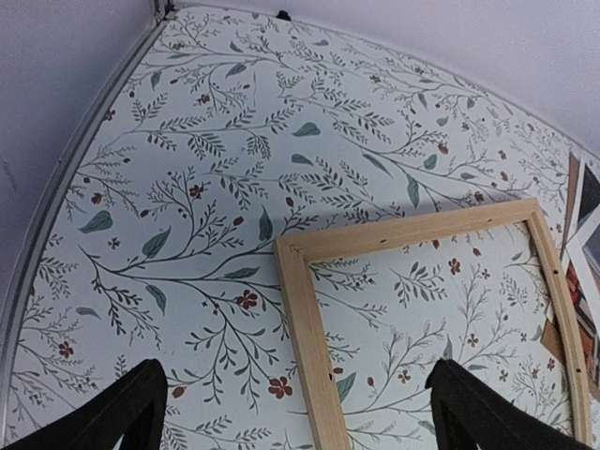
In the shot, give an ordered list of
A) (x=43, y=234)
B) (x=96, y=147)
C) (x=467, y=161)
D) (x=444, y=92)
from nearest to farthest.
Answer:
(x=43, y=234), (x=96, y=147), (x=467, y=161), (x=444, y=92)

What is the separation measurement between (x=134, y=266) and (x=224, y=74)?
23.6 cm

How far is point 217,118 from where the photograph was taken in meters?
0.31

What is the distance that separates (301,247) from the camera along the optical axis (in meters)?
0.25

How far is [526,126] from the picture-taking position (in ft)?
1.44

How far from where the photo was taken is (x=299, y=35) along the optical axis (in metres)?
0.40

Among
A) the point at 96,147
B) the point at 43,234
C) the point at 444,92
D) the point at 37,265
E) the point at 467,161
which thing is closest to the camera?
the point at 37,265

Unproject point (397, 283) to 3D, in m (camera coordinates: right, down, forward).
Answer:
(0.093, 0.058, 0.281)

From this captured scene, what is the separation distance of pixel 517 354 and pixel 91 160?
0.49 meters

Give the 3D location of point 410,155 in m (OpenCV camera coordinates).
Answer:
(0.129, -0.075, 0.344)

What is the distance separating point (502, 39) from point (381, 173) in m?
0.34

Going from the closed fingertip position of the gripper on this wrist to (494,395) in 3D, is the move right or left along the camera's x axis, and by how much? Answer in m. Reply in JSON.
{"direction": "right", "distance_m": 0.052}

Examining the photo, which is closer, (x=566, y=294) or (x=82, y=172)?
(x=82, y=172)

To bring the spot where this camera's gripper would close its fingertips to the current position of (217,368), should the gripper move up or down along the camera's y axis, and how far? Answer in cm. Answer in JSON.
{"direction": "down", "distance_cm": 6.3}

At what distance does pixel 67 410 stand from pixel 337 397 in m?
0.22

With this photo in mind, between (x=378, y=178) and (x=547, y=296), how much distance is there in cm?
27.2

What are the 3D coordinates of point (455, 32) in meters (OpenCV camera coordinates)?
(0.244, -0.291, 0.394)

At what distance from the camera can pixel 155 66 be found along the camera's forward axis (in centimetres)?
32.8

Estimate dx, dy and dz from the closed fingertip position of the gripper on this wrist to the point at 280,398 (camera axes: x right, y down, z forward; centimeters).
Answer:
(-1.3, 8.8, 13.1)

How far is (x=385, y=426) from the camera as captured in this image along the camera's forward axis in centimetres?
22.8

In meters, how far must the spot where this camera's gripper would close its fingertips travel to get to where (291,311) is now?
0.14

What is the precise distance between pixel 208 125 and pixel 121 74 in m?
0.17

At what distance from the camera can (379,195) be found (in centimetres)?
31.3

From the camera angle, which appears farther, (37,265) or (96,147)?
(96,147)

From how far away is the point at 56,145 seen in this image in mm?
289

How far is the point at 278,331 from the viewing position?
0.806 ft
